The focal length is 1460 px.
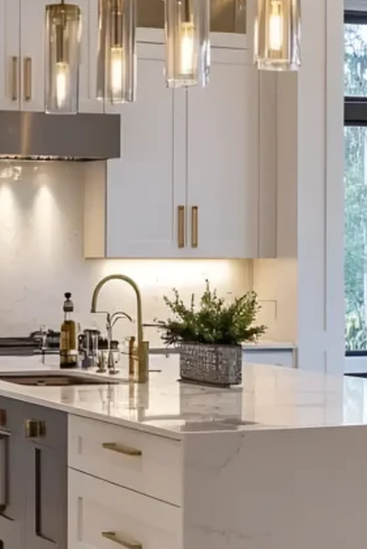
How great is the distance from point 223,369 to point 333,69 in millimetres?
3089

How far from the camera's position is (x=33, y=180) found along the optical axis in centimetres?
722

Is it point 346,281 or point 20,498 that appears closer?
point 20,498

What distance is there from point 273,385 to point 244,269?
297 centimetres

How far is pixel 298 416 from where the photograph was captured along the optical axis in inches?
150

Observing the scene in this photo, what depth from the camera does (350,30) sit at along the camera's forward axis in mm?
8079

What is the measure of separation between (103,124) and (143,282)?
37.1 inches

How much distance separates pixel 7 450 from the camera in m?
4.66

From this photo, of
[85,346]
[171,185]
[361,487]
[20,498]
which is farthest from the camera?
[171,185]

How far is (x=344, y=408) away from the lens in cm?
402

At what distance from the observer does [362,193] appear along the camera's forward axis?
26.8ft

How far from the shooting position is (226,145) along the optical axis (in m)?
7.32

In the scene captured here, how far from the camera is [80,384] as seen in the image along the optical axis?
5116mm

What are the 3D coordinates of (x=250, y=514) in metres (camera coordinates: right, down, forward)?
(0.16, 0.59, 3.58)

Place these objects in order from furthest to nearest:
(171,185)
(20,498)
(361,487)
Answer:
(171,185), (20,498), (361,487)

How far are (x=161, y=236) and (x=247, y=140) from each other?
684 millimetres

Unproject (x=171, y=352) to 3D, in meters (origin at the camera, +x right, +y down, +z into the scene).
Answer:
(-0.05, 0.36, 6.75)

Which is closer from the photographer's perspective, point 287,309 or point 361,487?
point 361,487

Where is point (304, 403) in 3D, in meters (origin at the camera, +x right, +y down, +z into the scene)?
(0.34, 0.37, 4.14)

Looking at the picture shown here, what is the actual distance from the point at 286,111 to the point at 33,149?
1399mm

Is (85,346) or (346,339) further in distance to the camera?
(346,339)

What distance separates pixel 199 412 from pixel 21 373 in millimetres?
1515

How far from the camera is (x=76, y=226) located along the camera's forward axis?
7320mm
